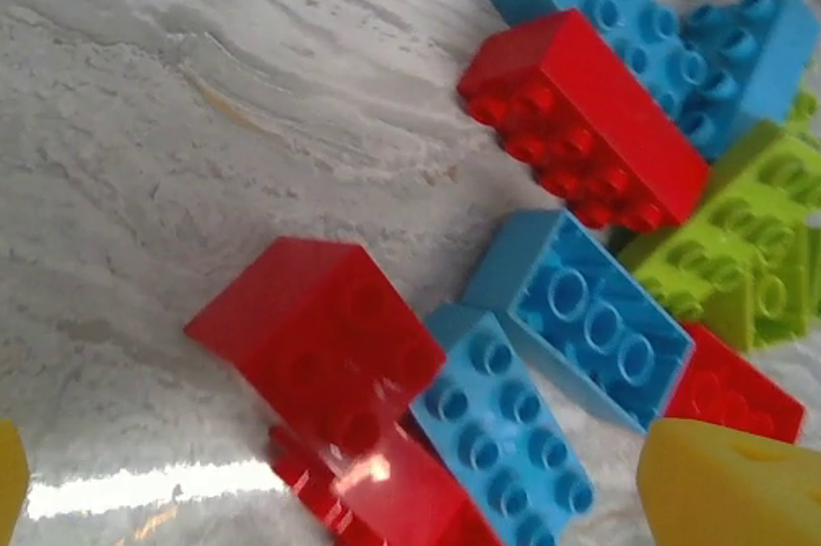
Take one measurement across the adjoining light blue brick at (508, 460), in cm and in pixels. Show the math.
Real size ≈ 6.5 cm
Edges: (427, 320), (557, 545)
Size in the image = sqrt((557 - 427)^2 + (545 - 320)^2) = 260 px
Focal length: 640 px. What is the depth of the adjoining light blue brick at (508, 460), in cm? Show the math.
Distance from the camera = focal length * real size / size in the image = 640 * 6.5 / 260 = 16.0 cm
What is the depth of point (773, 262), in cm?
20.1
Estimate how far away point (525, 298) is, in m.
0.164
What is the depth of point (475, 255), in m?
0.176
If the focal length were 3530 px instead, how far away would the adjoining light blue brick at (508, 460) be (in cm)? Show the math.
Distance from the camera = focal length * real size / size in the image = 3530 * 6.5 / 260 = 88.2 cm
